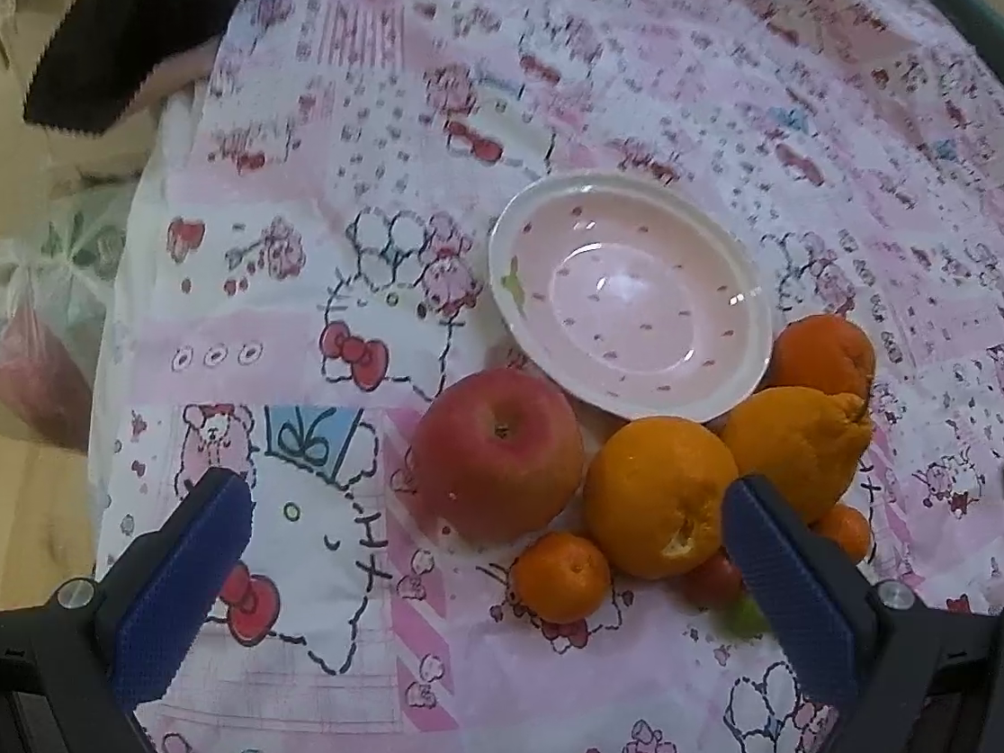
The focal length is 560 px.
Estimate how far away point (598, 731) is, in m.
0.205
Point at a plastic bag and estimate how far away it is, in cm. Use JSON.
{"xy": [33, 301], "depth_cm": 53.9}
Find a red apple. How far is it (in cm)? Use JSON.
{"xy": [498, 455], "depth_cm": 23.0}
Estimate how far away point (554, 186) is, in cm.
38.5
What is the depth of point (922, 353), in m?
0.369
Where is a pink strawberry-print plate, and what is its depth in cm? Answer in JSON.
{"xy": [633, 301], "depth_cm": 36.8}
